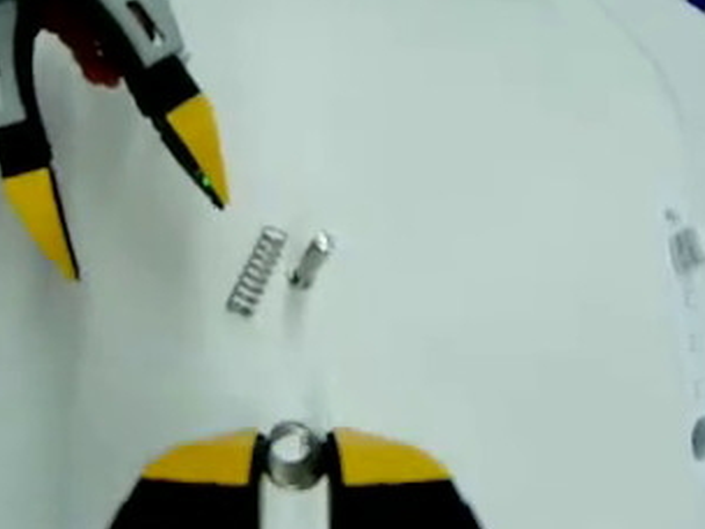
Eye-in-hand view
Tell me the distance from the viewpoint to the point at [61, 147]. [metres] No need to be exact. I'd estimate 0.26 m.
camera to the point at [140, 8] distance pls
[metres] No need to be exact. Looks like 0.18 m.
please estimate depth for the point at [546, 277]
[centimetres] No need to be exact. I'd estimate 33 cm.
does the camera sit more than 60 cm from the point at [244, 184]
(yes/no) No
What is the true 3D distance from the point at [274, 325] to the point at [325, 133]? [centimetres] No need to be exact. I get 14 cm.
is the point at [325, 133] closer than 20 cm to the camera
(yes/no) No
